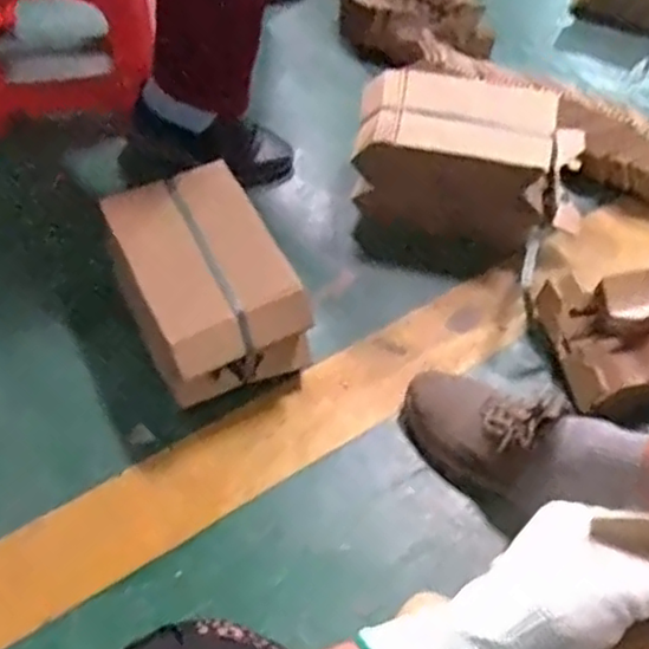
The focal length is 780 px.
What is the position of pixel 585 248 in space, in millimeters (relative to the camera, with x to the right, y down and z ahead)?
(334, -96, 1047)

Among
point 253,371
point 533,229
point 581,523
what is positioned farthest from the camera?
point 533,229

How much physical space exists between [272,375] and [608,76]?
84.7cm

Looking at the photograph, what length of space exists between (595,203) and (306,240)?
41.6cm

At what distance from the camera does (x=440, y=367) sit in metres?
0.959

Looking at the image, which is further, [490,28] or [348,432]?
[490,28]

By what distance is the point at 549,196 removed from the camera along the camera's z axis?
3.453ft

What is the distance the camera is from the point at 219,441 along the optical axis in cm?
85.8

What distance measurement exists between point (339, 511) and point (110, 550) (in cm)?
24.3

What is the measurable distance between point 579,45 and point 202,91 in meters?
0.715

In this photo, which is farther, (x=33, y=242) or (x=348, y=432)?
(x=33, y=242)

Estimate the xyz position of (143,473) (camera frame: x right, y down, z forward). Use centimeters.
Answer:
(-19.6, 16.1, 82.4)

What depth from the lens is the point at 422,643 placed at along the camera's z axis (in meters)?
0.326

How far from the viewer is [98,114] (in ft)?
3.684

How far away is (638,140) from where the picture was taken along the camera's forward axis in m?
1.125

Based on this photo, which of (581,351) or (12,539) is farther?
(581,351)

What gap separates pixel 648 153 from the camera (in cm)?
113.3

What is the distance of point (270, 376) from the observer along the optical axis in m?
0.896

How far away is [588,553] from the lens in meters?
0.347

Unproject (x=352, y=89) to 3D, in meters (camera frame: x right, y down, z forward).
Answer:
(0.044, -0.384, 1.304)

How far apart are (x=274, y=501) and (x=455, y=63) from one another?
72.9cm

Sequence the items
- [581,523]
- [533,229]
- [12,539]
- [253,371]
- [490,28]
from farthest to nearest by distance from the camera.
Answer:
1. [490,28]
2. [533,229]
3. [253,371]
4. [12,539]
5. [581,523]

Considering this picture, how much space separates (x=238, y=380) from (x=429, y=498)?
245mm
